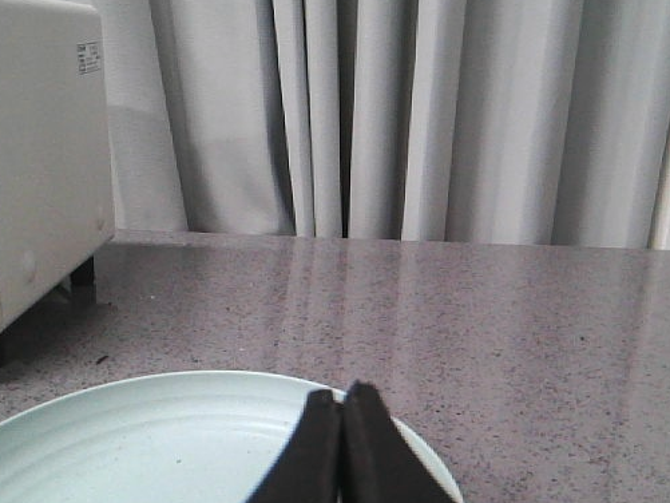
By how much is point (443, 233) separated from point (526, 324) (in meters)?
0.251

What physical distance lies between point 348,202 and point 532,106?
0.212m

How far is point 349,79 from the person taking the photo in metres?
0.670

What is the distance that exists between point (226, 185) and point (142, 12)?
185 mm

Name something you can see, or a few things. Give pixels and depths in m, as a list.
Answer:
- pale green plate (118, 487): 0.270 m

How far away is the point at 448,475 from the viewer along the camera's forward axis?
256 mm

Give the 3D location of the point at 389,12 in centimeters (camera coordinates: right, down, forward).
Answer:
(5.3, -23.1, 63.7)

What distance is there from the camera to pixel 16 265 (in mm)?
372

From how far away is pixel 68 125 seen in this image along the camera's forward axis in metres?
0.437

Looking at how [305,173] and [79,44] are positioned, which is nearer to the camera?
[79,44]

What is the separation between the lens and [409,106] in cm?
68.4

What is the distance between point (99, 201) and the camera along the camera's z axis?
501 mm

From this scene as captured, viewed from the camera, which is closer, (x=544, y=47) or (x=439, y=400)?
(x=439, y=400)

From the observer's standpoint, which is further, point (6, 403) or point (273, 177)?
point (273, 177)

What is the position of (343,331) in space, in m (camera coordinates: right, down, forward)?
(0.006, 0.054, 0.447)

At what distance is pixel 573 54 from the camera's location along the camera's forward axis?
2.144ft

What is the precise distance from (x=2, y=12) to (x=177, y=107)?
13.30 inches

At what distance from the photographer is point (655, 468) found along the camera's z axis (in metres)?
0.304
